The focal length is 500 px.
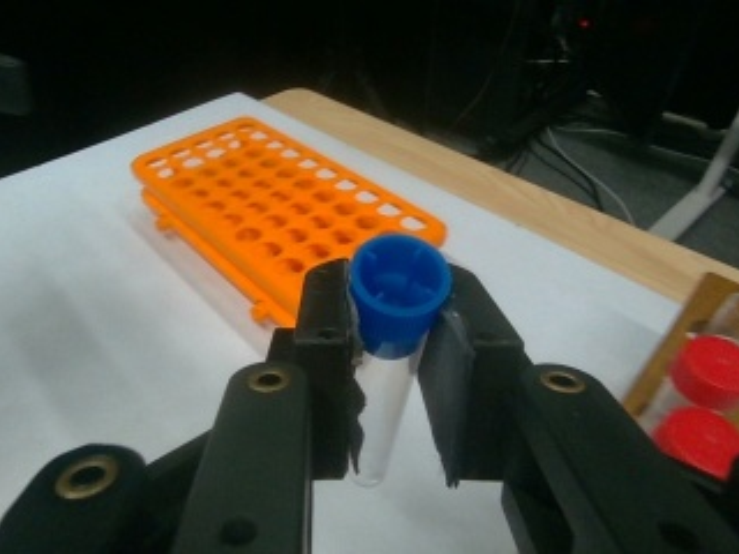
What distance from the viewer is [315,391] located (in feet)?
0.215

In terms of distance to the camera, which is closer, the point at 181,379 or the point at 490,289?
the point at 181,379

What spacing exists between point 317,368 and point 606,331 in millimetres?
321

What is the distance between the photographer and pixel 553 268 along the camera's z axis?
1.264 ft

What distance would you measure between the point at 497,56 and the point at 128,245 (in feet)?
4.400

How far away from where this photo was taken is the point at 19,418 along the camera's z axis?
0.278 m

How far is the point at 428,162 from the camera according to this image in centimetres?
53.6

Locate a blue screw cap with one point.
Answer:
[398,303]

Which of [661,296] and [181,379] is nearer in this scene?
[181,379]

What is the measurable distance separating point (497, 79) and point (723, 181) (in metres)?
0.766

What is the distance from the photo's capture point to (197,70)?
1.195 metres

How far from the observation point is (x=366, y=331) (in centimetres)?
7.7

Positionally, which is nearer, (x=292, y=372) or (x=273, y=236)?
(x=292, y=372)

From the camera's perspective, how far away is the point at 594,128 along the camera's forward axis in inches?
75.46

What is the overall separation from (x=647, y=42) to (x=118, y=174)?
163.6cm

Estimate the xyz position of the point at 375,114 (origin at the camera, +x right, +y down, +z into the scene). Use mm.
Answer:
(16, -530, 1638)

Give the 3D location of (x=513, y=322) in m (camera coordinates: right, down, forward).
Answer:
(0.096, 0.030, 0.344)

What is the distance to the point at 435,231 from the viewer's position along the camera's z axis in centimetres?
33.8
